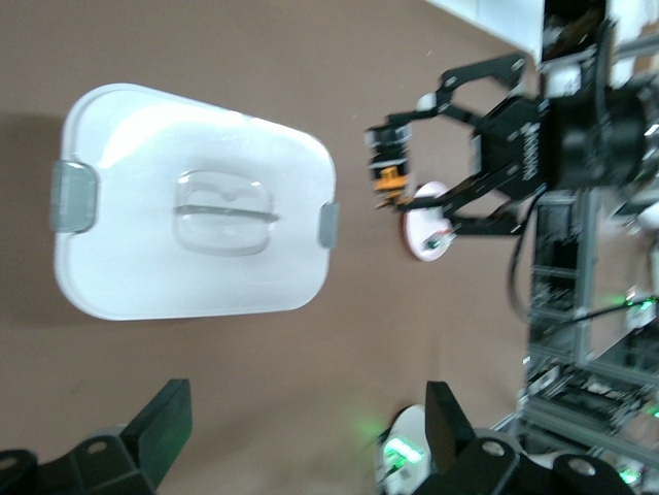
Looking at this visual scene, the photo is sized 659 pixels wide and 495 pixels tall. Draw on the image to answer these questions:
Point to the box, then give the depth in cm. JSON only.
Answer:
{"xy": [197, 201], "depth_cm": 44.2}

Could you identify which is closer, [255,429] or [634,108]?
[634,108]

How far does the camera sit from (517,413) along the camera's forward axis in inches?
55.91

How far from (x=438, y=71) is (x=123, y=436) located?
1.00 metres

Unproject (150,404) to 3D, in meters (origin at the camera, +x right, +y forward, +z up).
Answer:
(-0.059, 0.129, -0.050)

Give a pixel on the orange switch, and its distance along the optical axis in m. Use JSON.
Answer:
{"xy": [390, 175], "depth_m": 0.330}

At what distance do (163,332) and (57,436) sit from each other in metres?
0.17

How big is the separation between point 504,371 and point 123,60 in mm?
1328

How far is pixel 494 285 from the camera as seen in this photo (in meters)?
1.22

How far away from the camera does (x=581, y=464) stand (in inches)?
3.76

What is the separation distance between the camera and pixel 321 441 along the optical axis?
31.85 inches

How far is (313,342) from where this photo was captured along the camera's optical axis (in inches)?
30.30

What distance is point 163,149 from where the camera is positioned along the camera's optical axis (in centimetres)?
41.3

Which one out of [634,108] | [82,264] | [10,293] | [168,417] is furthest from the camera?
[10,293]

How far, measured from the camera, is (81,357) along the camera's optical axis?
517 mm

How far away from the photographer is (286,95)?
678 millimetres

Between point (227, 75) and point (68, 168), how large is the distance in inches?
12.76

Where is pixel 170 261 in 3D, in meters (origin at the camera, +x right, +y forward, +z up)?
(-0.175, 0.428, -0.010)

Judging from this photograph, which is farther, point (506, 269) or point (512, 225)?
point (506, 269)
